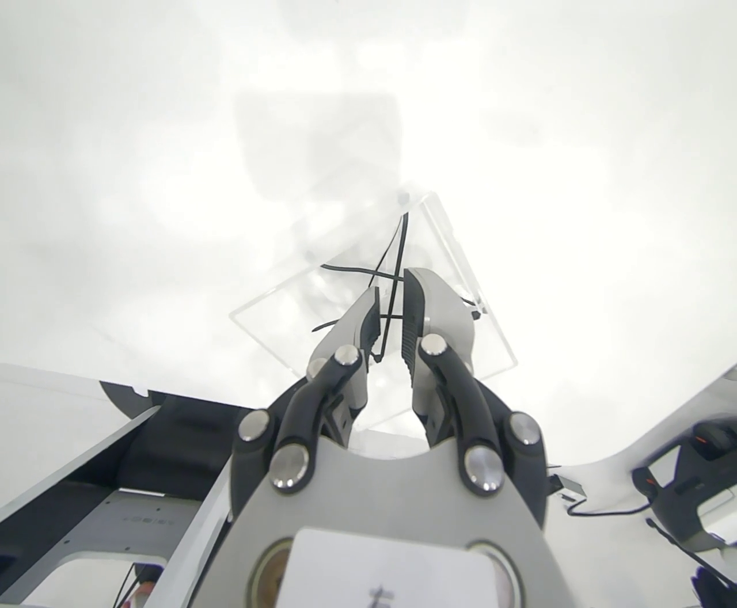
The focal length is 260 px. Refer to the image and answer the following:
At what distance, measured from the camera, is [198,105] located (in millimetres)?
106

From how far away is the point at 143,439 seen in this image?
480 millimetres

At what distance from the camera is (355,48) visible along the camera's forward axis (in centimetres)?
9.9

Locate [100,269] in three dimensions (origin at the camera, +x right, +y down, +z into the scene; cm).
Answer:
(-15.4, -0.8, 13.6)

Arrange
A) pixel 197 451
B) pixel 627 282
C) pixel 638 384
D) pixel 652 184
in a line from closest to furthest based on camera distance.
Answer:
pixel 652 184
pixel 627 282
pixel 638 384
pixel 197 451

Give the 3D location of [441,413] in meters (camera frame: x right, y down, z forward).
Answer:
(0.015, 0.039, 0.076)

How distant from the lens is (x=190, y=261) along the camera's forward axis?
0.448 feet

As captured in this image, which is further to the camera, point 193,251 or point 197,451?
point 197,451

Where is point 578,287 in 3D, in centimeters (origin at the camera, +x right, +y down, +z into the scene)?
(11.4, 0.2, 15.4)

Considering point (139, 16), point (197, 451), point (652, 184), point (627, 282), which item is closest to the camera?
point (139, 16)

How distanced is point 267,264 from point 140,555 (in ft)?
1.854

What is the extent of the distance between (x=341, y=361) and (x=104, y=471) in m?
0.636

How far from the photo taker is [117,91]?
0.102 meters

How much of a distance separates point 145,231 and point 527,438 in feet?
0.596

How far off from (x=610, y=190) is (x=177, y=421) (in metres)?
0.730

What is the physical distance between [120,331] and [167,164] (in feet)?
0.360

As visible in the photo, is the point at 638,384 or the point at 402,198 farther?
the point at 638,384

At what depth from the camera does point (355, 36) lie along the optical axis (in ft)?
0.319

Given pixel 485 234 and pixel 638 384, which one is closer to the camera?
pixel 485 234

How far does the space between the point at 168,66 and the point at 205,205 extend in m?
0.053

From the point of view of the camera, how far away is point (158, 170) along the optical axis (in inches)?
4.57

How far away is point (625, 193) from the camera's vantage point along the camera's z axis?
129mm

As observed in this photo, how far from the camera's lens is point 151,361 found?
16.5cm
